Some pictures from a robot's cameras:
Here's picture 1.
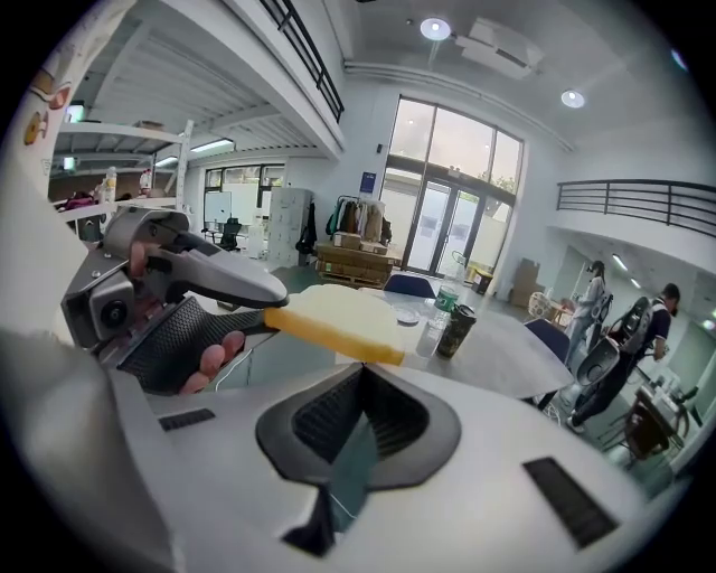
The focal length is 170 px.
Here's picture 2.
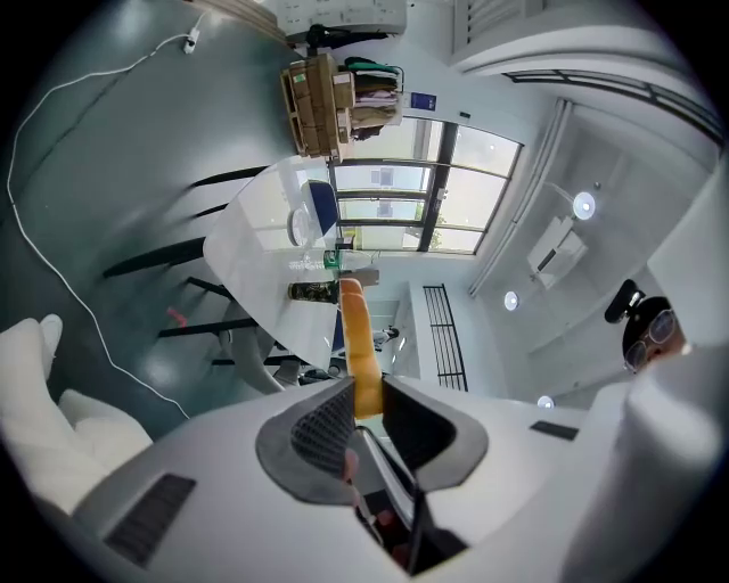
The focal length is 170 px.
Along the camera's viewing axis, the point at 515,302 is twelve feet out.
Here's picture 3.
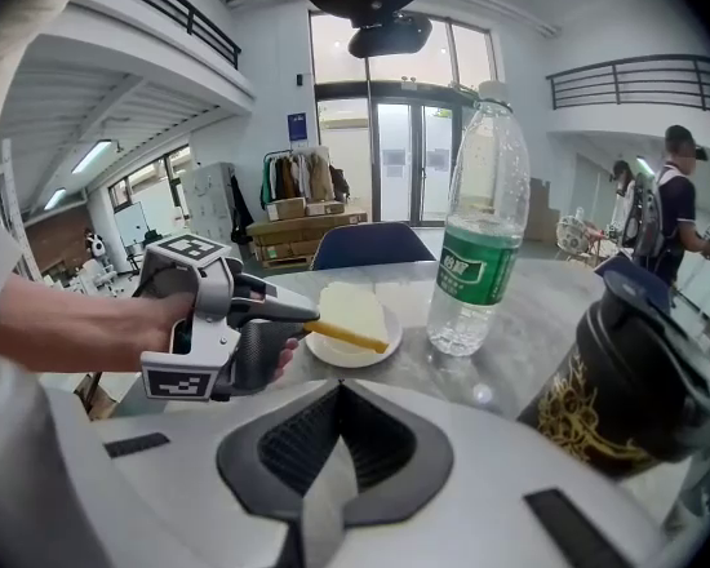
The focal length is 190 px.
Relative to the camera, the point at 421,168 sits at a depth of ten feet.
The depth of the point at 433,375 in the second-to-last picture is thirteen feet.
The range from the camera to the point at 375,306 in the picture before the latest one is twenty feet.
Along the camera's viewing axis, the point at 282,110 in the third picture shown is seven feet out.
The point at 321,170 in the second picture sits nine feet from the camera.
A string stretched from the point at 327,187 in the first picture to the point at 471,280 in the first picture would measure thirteen feet.
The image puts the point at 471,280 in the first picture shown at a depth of thirteen feet.
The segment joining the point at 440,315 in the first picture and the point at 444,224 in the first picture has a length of twelve feet.
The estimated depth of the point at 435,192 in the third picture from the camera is ten feet.
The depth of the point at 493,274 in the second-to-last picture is fourteen feet.
